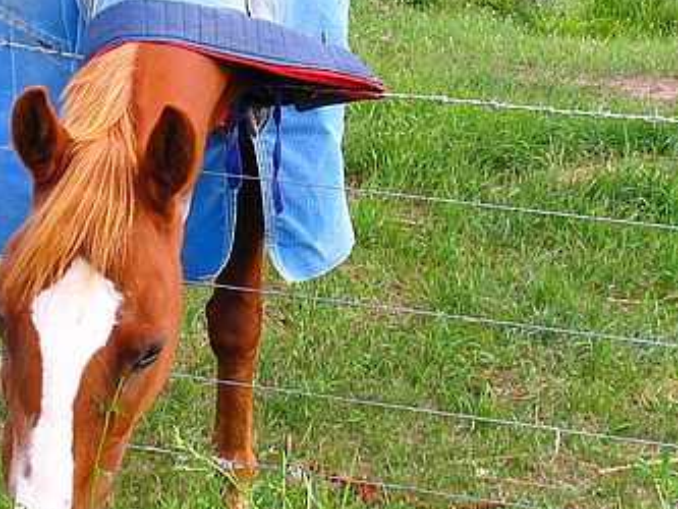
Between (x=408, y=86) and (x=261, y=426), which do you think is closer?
(x=261, y=426)

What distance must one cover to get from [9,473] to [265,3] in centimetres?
113

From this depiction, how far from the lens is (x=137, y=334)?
2.59 m

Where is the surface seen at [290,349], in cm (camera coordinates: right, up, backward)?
(-14, -27, -468)

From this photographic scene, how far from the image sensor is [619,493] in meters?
4.15

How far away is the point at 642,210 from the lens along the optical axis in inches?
210

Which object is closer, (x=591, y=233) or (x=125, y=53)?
(x=125, y=53)

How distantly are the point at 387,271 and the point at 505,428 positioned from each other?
2.81ft

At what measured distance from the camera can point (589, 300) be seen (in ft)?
16.2

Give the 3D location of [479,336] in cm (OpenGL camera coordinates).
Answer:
(40, -24, -478)

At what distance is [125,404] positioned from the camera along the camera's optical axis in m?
2.64

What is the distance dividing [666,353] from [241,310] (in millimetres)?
1482

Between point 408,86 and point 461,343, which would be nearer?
point 461,343

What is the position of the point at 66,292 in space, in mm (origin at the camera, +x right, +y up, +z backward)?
(-423, -59, -2516)

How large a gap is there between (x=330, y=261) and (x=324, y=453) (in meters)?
0.77

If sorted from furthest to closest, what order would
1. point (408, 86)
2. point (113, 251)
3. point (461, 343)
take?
point (408, 86)
point (461, 343)
point (113, 251)

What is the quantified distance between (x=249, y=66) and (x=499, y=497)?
1529 mm

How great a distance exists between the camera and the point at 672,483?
11.4ft

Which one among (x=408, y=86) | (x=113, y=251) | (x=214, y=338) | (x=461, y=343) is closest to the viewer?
(x=113, y=251)

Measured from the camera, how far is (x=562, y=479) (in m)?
4.21

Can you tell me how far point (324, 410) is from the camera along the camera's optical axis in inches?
175

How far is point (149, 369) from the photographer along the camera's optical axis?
2.68 meters

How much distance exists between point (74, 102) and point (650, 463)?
124 centimetres
